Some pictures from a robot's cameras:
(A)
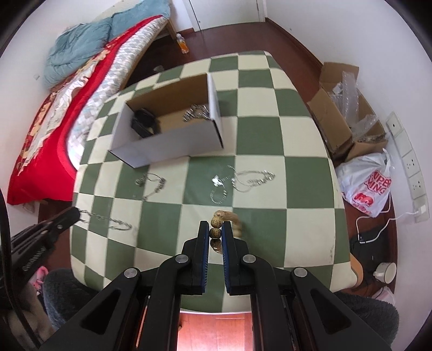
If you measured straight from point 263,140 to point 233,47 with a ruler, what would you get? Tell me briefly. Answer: distance from point 263,140 to point 233,47 is roughly 1.454 m
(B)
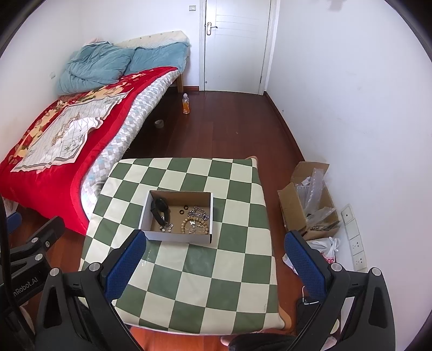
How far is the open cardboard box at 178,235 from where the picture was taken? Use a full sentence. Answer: The distance between the camera and the open cardboard box at 178,235 comes out to 0.380 m.
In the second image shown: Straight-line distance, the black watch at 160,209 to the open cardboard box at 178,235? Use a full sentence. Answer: The black watch at 160,209 and the open cardboard box at 178,235 sit about 0.126 m from each other.
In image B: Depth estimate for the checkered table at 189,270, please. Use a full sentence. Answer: The z-distance from the camera to the checkered table at 189,270 is 0.383 m.
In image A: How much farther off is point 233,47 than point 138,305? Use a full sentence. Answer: Relative to the camera, point 233,47 is deeper than point 138,305 by 1.074 m.
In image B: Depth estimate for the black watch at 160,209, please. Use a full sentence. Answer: Seen from the camera, the black watch at 160,209 lies at a depth of 0.469 m.
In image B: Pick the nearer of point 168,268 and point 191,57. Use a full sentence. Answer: Looking at point 168,268 and point 191,57, what sits nearer the lens is point 168,268.
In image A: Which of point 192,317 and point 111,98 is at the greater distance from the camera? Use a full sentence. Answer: Between point 111,98 and point 192,317, the one that lies farther from the camera is point 192,317.
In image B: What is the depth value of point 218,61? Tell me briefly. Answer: The range from the camera to point 218,61 is 1.801 m.
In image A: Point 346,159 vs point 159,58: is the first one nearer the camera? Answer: Yes.
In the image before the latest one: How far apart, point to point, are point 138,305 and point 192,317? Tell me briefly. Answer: The 3D distance between point 138,305 and point 192,317 comes to 0.727 m.
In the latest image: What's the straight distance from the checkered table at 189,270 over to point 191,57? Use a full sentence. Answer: Measured in 3D, the distance from the checkered table at 189,270 to point 191,57 is 2.359 m.
